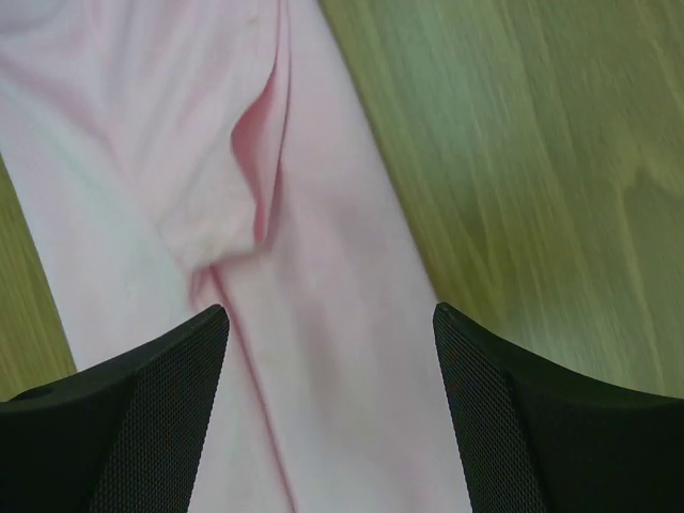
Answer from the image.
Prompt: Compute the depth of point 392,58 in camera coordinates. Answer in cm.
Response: 19.8 centimeters

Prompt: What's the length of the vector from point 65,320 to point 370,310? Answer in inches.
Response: 8.5 inches

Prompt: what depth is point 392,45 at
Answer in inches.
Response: 7.8 inches

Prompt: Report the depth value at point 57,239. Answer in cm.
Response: 27.8 centimeters

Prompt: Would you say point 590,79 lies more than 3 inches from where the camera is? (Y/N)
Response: Y

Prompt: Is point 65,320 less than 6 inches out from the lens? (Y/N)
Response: N

